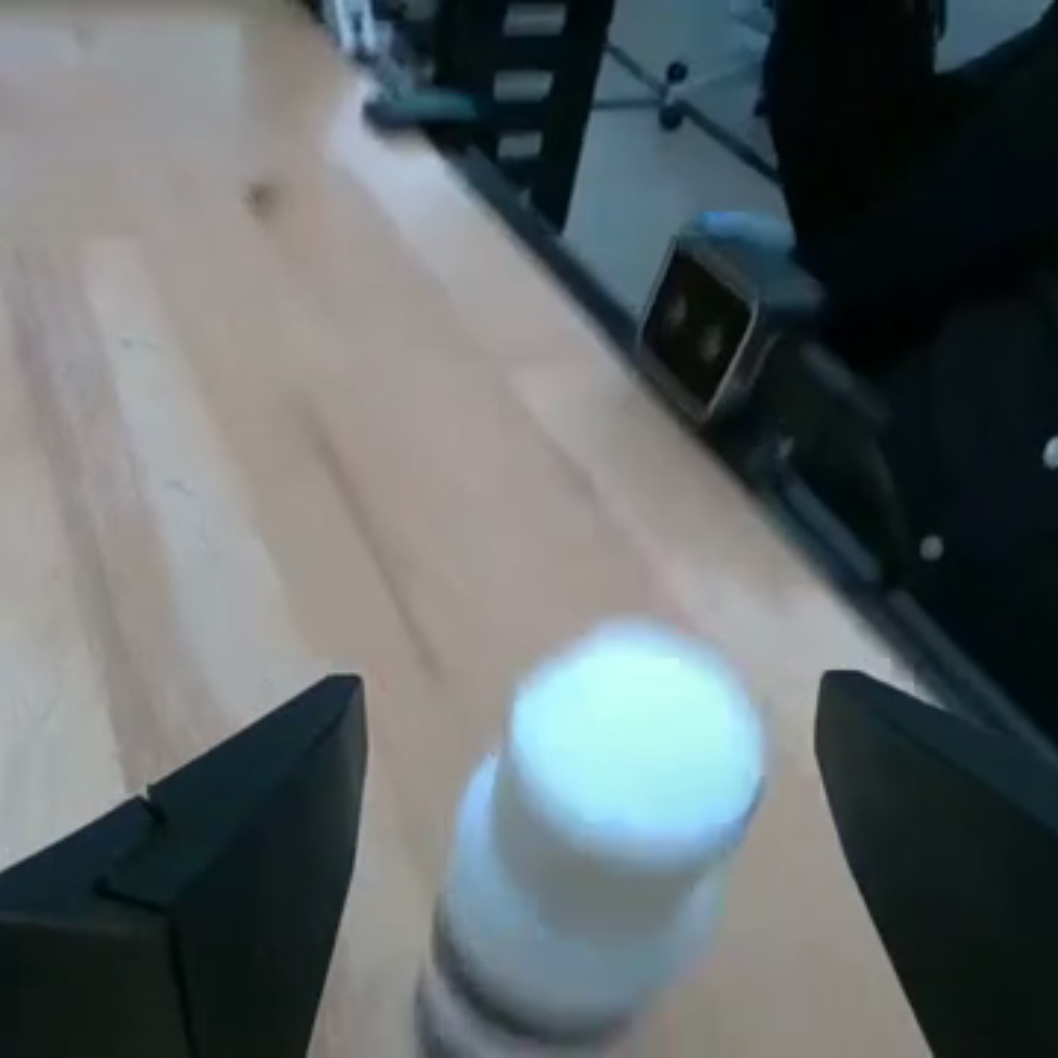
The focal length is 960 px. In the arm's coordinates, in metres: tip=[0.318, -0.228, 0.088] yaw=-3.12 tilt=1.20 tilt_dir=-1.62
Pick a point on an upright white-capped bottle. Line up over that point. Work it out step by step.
Upright white-capped bottle: pixel (598, 809)
Where the gripper would land: (586, 705)
Offset right in the image ≈ -0.001 m
Offset up in the image ≈ -0.017 m
Image right, in the arm's axes = (cos(yaw), sin(yaw)) = (cos(-3.12), sin(-3.12)) = (-1.000, -0.022)
Image up, in the arm's axes = (-sin(yaw), cos(yaw)) = (0.022, -1.000)
Move = offset right × image right + offset up × image up = -0.001 × (-1.000, -0.022) + (-0.017) × (0.022, -1.000) = (0.001, 0.017) m
Target = tip + move = (0.318, -0.228) + (0.001, 0.017) = (0.319, -0.211) m
Distance to move = √(0.001² + 0.017²) = 0.017 m
Lined up before moving (within 0.02 m)? 0.017 < 0.02, so yes
